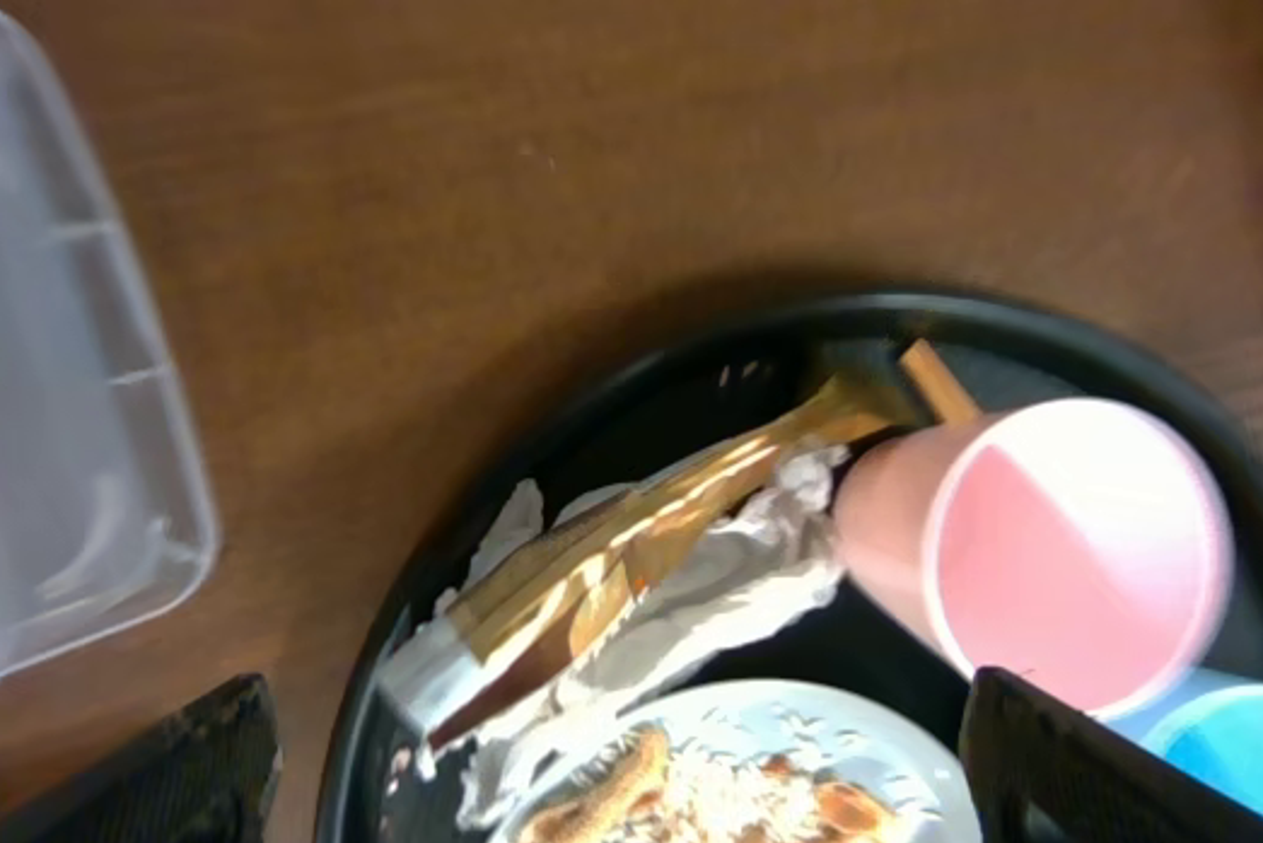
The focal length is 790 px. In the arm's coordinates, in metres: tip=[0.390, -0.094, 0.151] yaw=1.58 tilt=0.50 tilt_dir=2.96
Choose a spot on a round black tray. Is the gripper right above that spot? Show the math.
Round black tray: pixel (713, 385)
Going straight down, the gripper lands at: (582, 584)
Offset right in the image ~ 0.046 m
Offset up in the image ~ 0.056 m
Image right, in the arm's axes = (cos(yaw), sin(yaw)) = (cos(1.58), sin(1.58)) = (-0.009, 1.000)
Image up, in the arm's axes = (-sin(yaw), cos(yaw)) = (-1.000, -0.009)
Move = offset right * image right + offset up * image up = 0.046 * (-0.009, 1.000) + 0.056 * (-1.000, -0.009) = (-0.056, 0.045) m
Goal = tip + move = (0.390, -0.094) + (-0.056, 0.045) = (0.334, -0.049) m
Distance to move = sqrt((-0.056)**2 + 0.045**2) = 0.072 m
Lined up (within 0.02 m)? 0.072 >= 0.02, so no
